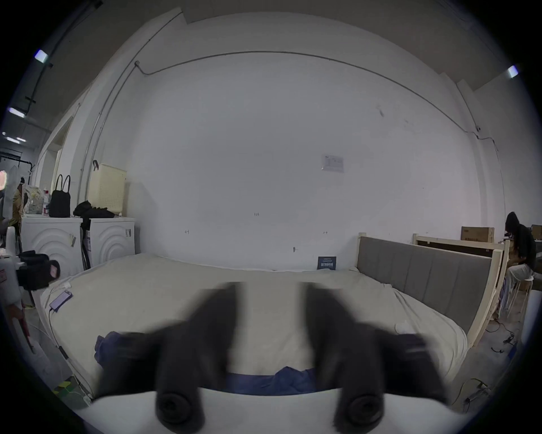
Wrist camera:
Input: Let me check the distance from pixel (162, 97) to pixel (298, 242).
A: 17 feet
B: 8 feet
C: 34 feet
D: 4 feet
Output: B
Input: Now determine: pixel (190, 305) or pixel (298, 242), which is farther from the camera?
A: pixel (190, 305)
B: pixel (298, 242)
Output: B
Input: Camera distance of pixel (283, 223)?
A: 4 feet
B: 7 feet
Output: A
Input: Please report the distance between the lens and pixel (162, 97).
A: 2 feet
B: 5 feet
C: 3 feet
D: 1 foot
Output: B
Input: If you measured straight from pixel (303, 155) to pixel (163, 130) with a ruler, what would you get?
A: 4 feet
B: 5 feet
Output: B
Input: Taking depth into account, what's the distance between pixel (190, 305) and pixel (283, 223)?
A: 3 feet
B: 9 feet
C: 2 feet
D: 5 feet
Output: A
